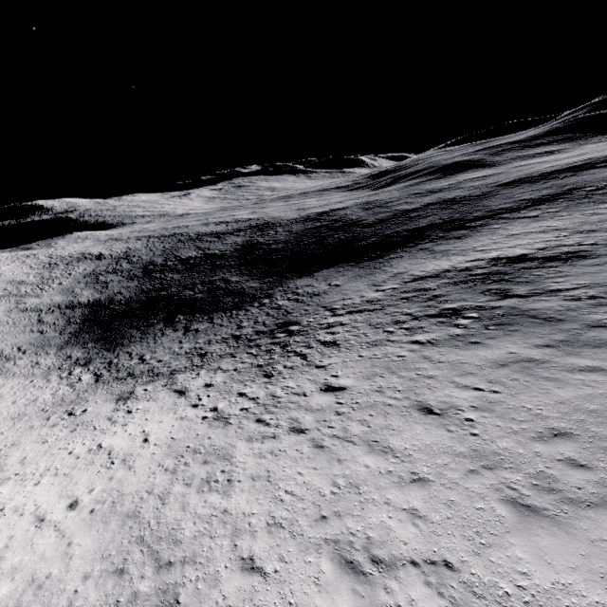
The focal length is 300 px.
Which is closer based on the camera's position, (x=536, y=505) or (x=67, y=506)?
(x=536, y=505)

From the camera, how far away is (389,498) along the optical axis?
798cm

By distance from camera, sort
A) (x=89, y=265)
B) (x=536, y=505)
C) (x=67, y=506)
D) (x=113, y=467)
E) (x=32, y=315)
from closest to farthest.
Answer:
1. (x=536, y=505)
2. (x=67, y=506)
3. (x=113, y=467)
4. (x=32, y=315)
5. (x=89, y=265)

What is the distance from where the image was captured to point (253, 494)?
9484mm

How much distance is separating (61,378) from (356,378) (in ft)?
115

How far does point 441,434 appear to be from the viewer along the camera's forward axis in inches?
380

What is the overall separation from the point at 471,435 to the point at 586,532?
3.32 meters

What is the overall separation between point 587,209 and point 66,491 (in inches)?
1728

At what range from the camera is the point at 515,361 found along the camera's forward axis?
40.1 feet

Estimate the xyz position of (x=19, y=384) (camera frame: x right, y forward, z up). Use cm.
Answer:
(-3103, 3316, -886)

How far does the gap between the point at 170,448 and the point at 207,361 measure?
12.4 metres

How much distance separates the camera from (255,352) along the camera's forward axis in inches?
960

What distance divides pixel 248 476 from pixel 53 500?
27.7 feet

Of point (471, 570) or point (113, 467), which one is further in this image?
point (113, 467)

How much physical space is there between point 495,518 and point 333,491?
399cm

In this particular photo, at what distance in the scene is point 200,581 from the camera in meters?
7.12

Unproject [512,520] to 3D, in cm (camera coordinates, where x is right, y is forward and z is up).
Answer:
(455, 661, -472)

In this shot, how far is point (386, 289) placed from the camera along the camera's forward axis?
27.6 metres

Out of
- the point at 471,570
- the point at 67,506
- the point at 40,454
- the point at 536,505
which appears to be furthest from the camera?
the point at 40,454

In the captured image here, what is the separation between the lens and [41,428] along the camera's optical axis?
21.8 metres

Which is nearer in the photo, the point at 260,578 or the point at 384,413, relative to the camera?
the point at 260,578

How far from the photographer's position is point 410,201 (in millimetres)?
61875

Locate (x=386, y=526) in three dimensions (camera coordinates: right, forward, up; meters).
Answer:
(1.98, 7.25, -5.34)
